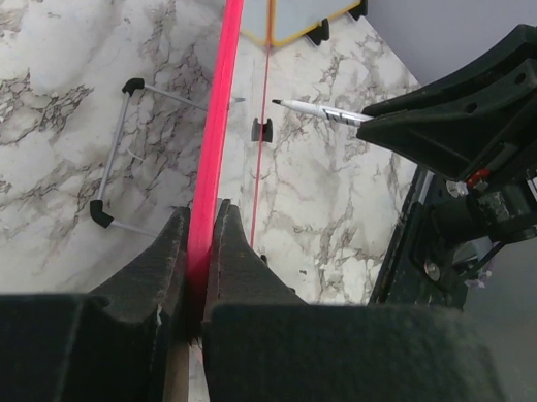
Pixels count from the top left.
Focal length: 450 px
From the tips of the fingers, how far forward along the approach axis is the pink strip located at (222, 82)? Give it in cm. 2.3cm
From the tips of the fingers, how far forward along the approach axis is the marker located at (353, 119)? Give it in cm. 16.1cm
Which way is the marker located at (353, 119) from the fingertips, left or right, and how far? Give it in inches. 4.2in to the right
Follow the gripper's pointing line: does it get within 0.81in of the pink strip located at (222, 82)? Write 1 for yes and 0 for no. 0
